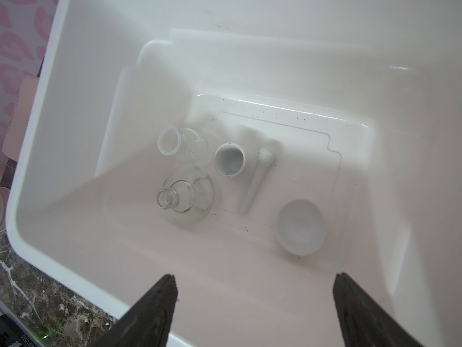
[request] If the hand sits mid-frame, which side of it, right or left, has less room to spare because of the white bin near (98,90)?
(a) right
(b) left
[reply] (b) left
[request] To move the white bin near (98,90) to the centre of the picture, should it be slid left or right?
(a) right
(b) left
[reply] (a) right
